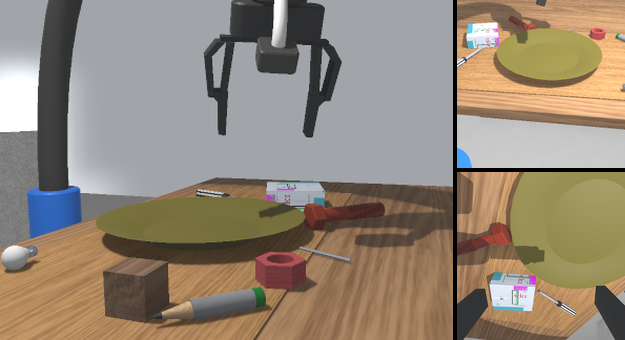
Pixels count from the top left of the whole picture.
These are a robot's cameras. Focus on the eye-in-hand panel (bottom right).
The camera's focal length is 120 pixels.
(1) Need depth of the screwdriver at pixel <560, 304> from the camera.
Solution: approx. 306 mm
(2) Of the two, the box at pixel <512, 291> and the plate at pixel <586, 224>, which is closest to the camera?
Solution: the plate
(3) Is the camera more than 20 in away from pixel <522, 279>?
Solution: nope
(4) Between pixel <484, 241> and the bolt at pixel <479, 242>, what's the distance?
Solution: approx. 8 mm
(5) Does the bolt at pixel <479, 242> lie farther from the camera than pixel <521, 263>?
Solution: nope
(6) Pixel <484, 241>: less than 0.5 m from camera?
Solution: yep
